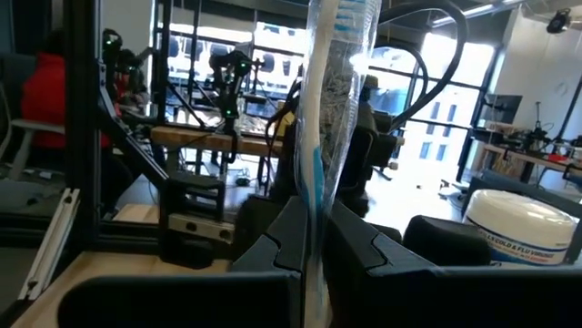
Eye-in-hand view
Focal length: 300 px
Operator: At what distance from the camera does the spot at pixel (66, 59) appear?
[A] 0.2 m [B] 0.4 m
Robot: B
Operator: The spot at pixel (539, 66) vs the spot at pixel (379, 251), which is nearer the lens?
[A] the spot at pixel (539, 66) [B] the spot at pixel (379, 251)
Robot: B
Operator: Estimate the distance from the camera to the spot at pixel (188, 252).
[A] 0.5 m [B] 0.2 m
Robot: A
